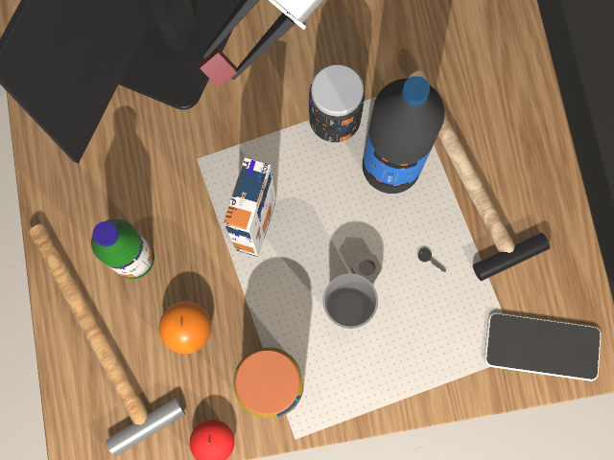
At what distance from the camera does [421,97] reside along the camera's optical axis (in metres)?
0.983

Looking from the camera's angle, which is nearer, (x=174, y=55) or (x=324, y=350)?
(x=324, y=350)

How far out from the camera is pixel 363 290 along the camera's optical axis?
121.0cm

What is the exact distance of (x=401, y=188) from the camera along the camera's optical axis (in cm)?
125.5

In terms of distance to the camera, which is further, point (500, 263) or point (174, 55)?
point (174, 55)

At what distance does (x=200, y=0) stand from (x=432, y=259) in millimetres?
532

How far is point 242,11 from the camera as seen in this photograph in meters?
1.050

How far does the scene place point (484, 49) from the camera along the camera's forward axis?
4.354 feet

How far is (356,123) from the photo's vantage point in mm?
1245

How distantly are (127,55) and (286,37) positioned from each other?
0.877 feet

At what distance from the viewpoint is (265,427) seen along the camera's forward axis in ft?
3.974

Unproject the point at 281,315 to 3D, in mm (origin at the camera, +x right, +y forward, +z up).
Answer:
(-36, 1243, -123)

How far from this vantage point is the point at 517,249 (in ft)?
4.054

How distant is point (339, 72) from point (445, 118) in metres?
0.193

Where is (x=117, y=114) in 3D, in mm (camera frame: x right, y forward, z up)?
(-286, 1308, 175)

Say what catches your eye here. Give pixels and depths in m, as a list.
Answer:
- nut (367, 259): 1.240 m

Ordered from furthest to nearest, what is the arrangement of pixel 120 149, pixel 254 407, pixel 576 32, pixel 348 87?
pixel 576 32 > pixel 120 149 > pixel 348 87 > pixel 254 407

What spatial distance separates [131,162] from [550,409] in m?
1.319
